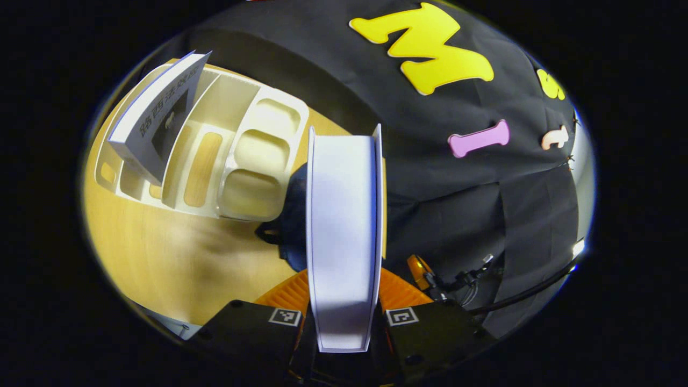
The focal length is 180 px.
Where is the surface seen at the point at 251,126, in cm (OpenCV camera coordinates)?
(-12.8, -10.9, 19.5)

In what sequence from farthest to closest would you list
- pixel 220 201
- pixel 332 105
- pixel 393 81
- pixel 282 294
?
pixel 332 105 > pixel 393 81 > pixel 220 201 > pixel 282 294

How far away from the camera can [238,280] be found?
10.67 inches

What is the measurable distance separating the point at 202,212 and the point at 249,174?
161 millimetres

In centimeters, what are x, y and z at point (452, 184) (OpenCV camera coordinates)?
(56.1, -6.6, 75.1)

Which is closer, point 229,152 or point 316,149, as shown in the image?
point 316,149

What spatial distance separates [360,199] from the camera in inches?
3.64

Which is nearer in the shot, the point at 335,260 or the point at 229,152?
the point at 335,260

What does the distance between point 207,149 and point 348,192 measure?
1.094 feet

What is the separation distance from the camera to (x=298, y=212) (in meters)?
0.359

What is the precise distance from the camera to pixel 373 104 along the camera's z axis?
0.441m

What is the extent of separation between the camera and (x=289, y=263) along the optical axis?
0.360 meters

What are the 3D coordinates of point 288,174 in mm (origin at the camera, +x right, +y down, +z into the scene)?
(-88, -38, 261)

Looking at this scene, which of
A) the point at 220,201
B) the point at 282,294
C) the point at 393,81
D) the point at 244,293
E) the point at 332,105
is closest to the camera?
the point at 282,294

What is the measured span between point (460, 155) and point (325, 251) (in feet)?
2.397

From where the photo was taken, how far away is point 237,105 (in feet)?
0.681

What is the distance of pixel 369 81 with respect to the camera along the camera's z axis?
0.357 metres

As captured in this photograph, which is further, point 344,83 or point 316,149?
point 344,83

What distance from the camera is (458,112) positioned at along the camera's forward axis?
15.16 inches

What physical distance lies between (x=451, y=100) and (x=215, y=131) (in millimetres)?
617

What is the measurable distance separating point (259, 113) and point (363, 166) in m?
0.210

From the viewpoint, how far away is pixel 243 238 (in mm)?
300
